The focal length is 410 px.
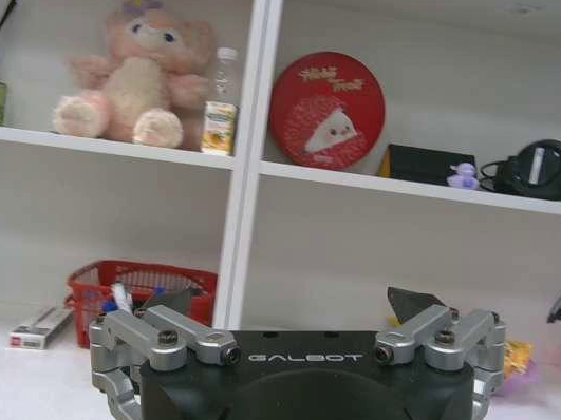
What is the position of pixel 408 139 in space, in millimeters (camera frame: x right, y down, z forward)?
(256, -141, 830)

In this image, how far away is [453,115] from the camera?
833 mm

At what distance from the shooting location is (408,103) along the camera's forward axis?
82.5 cm

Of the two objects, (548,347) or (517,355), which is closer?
(517,355)

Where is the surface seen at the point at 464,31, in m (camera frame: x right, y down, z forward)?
(0.366, -0.357, 0.816)

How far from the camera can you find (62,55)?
29.92 inches

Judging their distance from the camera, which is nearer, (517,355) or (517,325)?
(517,355)

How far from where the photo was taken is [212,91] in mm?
679

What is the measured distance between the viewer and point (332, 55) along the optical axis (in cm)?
73.5

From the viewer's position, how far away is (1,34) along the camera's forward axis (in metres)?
0.766

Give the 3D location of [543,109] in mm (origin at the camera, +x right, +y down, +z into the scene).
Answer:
(537, -206, 843)

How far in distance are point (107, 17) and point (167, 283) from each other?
20.92 inches

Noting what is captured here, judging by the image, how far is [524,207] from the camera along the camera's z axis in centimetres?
58.7

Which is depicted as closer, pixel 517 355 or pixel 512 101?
pixel 517 355

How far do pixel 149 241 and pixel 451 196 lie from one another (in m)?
0.564

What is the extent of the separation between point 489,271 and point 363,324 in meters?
0.286

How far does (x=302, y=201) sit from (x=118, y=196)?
1.199 ft

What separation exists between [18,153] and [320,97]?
23.43 inches

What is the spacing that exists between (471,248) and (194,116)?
0.617 meters

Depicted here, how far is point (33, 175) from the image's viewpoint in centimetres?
79.4

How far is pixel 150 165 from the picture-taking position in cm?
80.7
